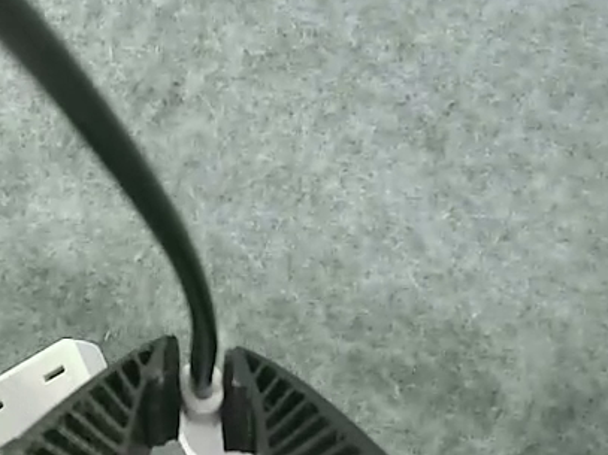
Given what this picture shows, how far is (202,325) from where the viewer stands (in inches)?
4.86

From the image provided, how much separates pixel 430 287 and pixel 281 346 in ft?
0.174

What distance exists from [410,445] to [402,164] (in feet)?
0.309

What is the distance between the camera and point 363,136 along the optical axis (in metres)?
0.247

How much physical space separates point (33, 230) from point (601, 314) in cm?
19.3

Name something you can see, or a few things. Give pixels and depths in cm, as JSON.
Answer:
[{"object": "white plug", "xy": [209, 451], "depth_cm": 13.7}]

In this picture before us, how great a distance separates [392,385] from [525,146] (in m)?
0.095

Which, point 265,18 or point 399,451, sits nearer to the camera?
point 399,451

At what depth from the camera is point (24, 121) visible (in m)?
0.254

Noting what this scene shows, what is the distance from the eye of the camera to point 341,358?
0.728 feet

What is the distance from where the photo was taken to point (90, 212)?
0.240 meters

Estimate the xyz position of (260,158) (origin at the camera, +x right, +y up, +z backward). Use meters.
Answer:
(-0.016, 0.025, -0.244)

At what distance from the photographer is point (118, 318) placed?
227 millimetres

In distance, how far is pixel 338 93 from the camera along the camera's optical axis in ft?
0.829

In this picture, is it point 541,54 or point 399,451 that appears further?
point 541,54

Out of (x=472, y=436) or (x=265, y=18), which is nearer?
(x=472, y=436)

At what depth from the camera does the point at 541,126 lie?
0.248 metres

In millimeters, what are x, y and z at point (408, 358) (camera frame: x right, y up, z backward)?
(33, -42, -222)
